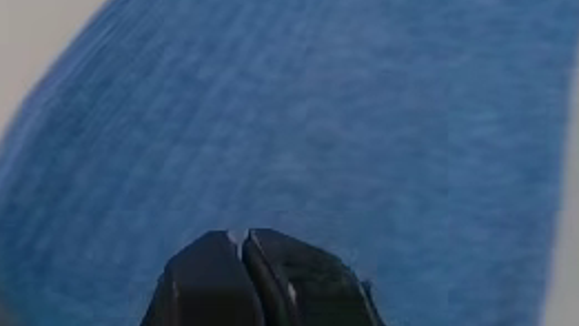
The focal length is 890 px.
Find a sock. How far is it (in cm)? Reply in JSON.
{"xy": [333, 65], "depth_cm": 14.3}
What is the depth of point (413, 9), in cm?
15.3
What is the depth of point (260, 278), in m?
0.08
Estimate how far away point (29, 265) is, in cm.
11.6
